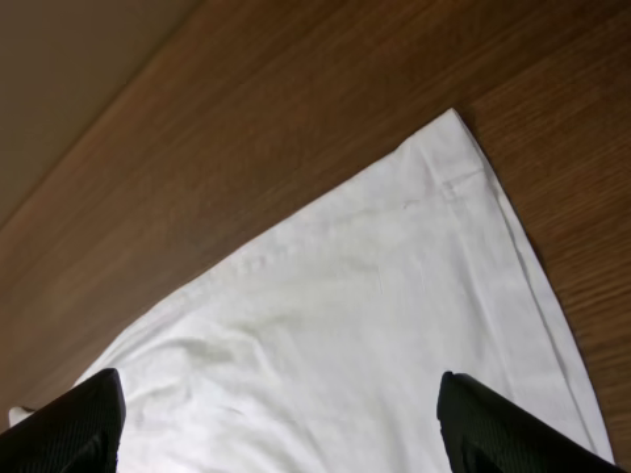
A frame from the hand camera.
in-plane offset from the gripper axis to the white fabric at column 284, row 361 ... left by 0.2 inches; down by 5.0 inches
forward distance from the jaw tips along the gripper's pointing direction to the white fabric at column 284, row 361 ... 6.2 inches
